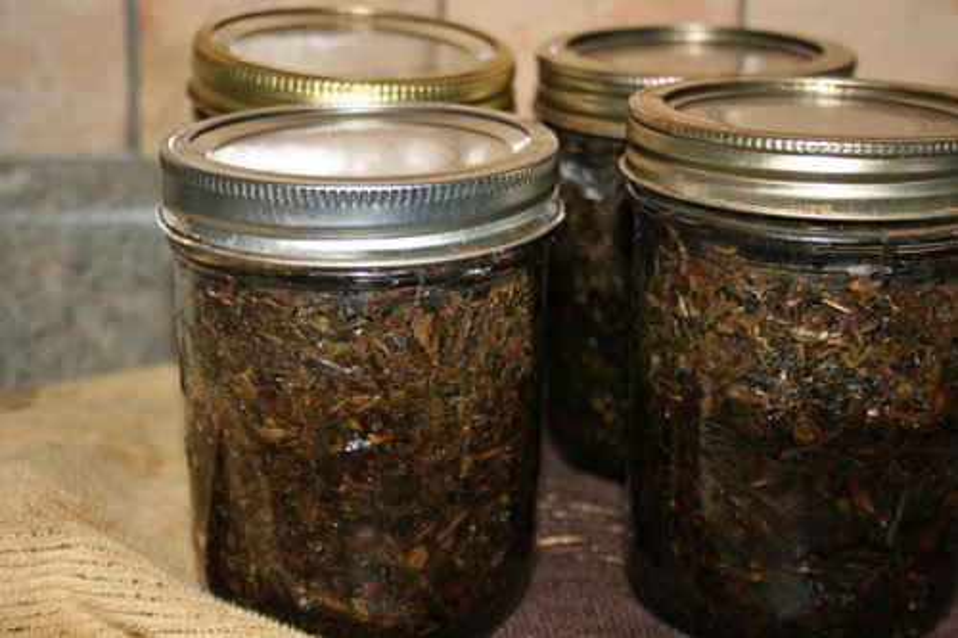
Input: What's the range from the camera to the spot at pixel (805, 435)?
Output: about 492 millimetres
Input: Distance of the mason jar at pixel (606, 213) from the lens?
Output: about 575 millimetres
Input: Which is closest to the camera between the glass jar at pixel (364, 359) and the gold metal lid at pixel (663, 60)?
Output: the glass jar
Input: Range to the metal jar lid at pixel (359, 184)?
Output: about 468 millimetres
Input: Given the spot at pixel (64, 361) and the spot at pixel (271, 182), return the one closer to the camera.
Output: the spot at pixel (271, 182)
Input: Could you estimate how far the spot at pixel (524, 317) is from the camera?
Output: about 500 millimetres
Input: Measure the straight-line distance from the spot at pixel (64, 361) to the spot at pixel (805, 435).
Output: about 283 millimetres
